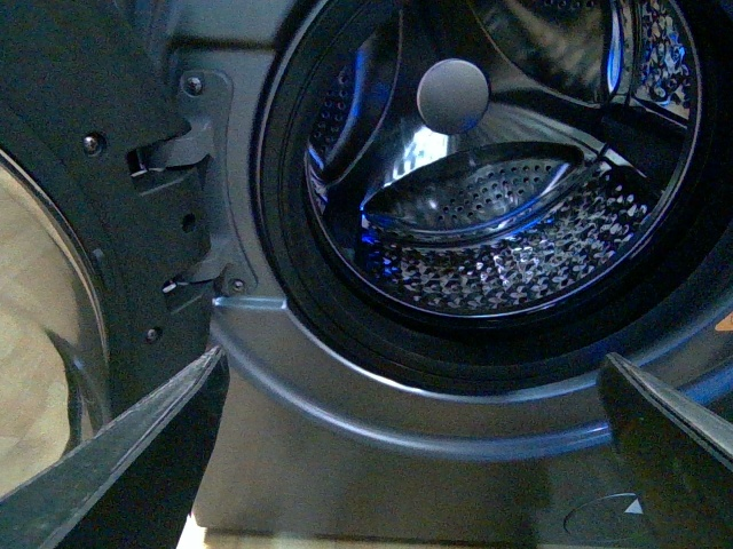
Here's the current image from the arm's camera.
**Question:** Of the surface at <346, 47> and the surface at <423, 348>, which has the smaller depth?
**Answer:** The surface at <346, 47>, it seems.

**Question:** Determine whether the surface at <716, 283> is positioned farther from the camera than the door at <80, 229>.
**Answer:** yes

**Question:** i need the depth for the surface at <215, 88>
Roughly is fine.
**Answer:** About 27 centimeters.

